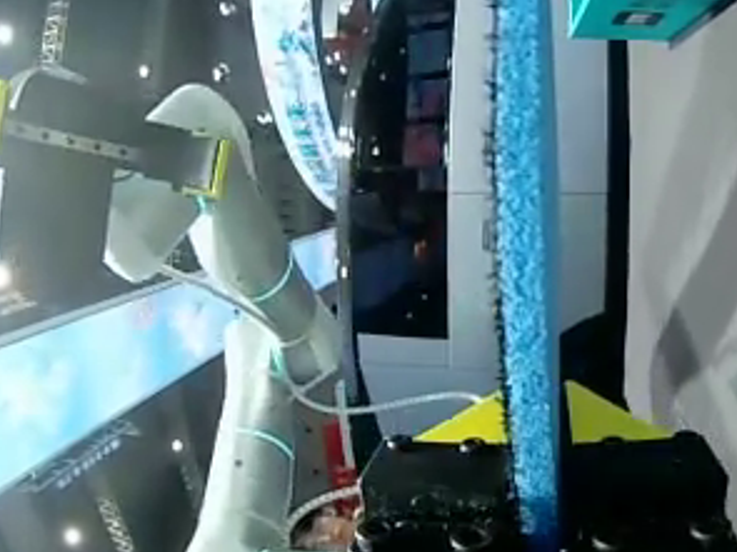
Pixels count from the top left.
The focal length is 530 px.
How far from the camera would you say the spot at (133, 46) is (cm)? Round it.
519 cm from the camera.
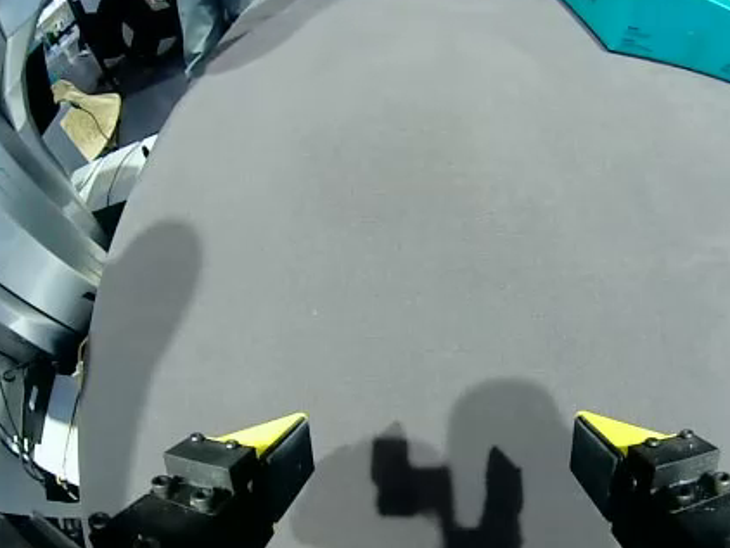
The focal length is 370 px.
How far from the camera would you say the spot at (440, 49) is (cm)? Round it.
39 cm from the camera.
